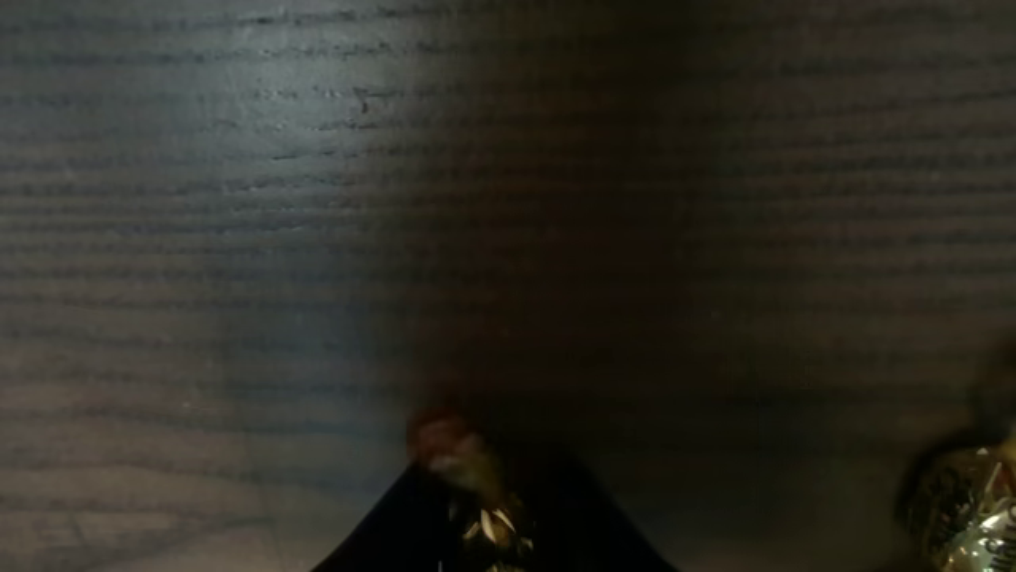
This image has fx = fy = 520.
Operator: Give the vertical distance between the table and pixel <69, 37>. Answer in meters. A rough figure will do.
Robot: 0.00 m
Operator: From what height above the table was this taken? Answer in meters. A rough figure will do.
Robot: 0.08 m
